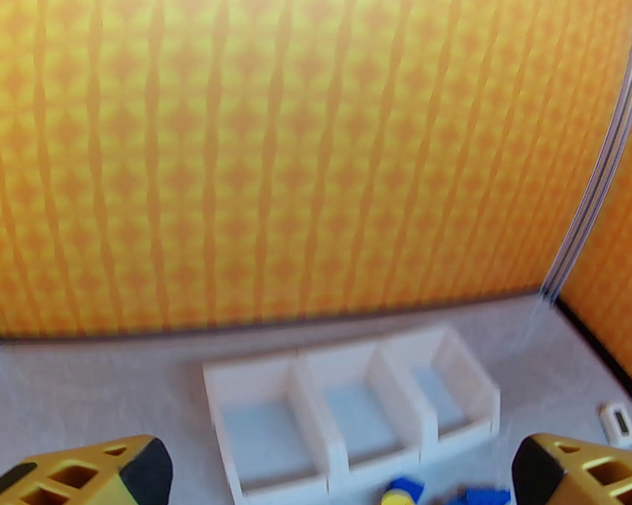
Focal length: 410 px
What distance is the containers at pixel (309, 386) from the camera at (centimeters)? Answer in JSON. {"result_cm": 46.3}
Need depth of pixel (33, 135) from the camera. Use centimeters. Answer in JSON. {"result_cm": 39.1}
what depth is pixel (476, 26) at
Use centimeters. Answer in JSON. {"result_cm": 47.4}
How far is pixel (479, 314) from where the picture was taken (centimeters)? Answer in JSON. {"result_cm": 73.5}
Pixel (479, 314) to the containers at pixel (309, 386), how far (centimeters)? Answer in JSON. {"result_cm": 42.6}
